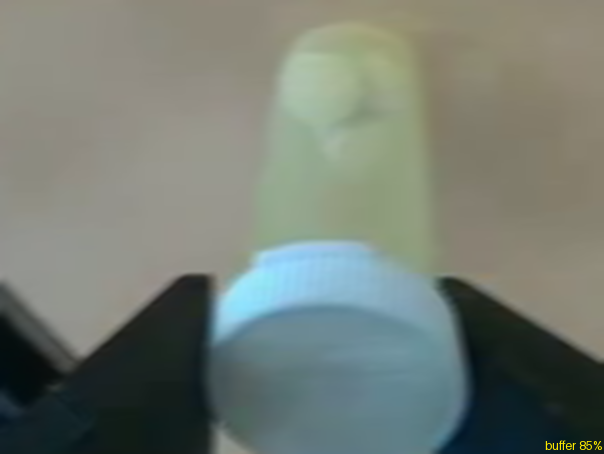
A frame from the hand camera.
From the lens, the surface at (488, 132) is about 15.0 centimetres away.
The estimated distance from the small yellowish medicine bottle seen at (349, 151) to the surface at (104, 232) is 8.1 centimetres.
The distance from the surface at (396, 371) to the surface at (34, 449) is 3.6 centimetres.
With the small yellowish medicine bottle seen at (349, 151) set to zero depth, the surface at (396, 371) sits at -2.5 centimetres.
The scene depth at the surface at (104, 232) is 17.9 centimetres.
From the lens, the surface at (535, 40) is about 13.9 centimetres away.
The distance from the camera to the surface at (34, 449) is 6.5 centimetres.
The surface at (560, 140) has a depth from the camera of 14.8 centimetres.
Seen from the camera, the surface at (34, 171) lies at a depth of 17.4 centimetres.
